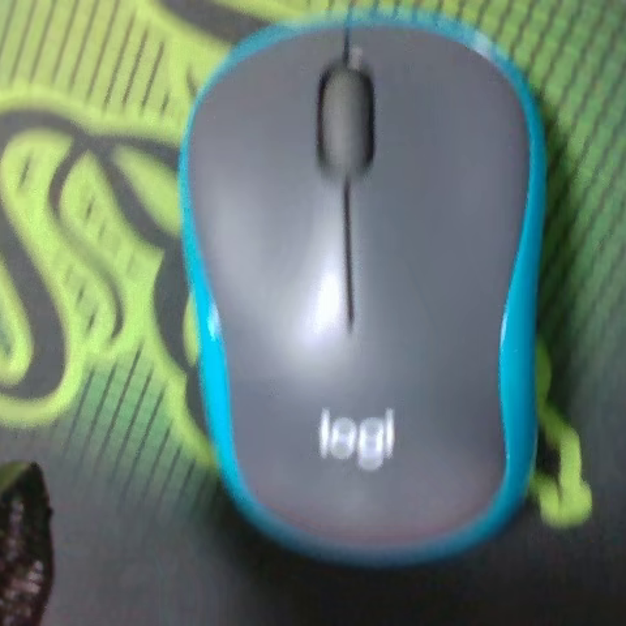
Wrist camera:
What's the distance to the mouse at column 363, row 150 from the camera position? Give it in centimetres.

12.1

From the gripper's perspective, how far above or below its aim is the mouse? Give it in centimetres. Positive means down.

-5.2

